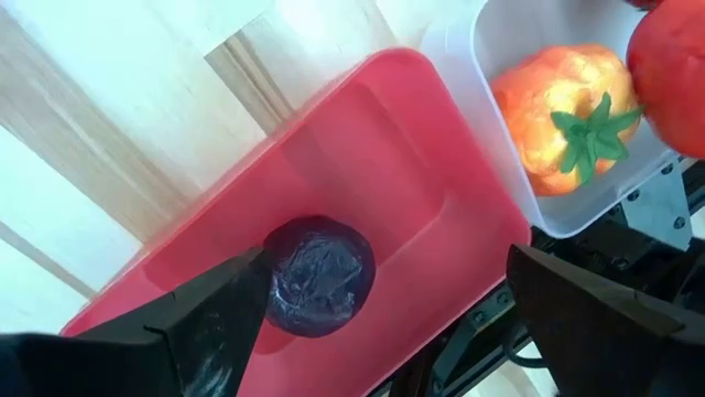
1. How far forward, along the gripper's axis, is the red bin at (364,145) from the tips of the jaws?
The approach-axis offset between the TCP and the red bin is 10.9 centimeters.
2. What horizontal-and-vertical displacement aligns the gripper with the dark purple round?
To line the gripper up with the dark purple round, it should move 2.7 centimeters left and 3.7 centimeters down.
3. In the wrist-mounted camera's picture, how far above or below the tool's aim does the red bin appear?
From the hand camera's perspective, the red bin is offset from the gripper centerline by 1.3 centimeters up.
4. How big is the sideways gap from the hand to the red bin, and which way?
To line the gripper up with the red bin, it needs to move 0.6 centimeters left.
5. Looking down the gripper's axis, how far ahead of the tips is the dark purple round?
Depth-wise, along the approach, the dark purple round lies in front of the fingers by 4.8 centimeters.
